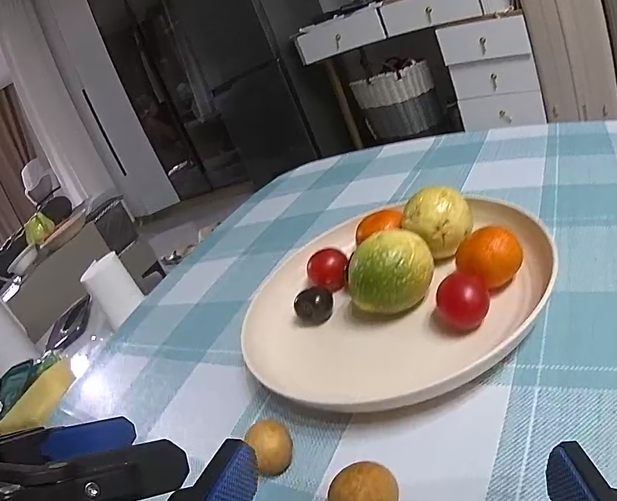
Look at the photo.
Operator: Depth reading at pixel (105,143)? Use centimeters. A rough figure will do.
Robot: 331 centimeters from the camera.
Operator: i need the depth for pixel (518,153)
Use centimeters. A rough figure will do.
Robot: The depth is 43 centimeters.
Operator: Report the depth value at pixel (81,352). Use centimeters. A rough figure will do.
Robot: Depth: 77 centimeters.
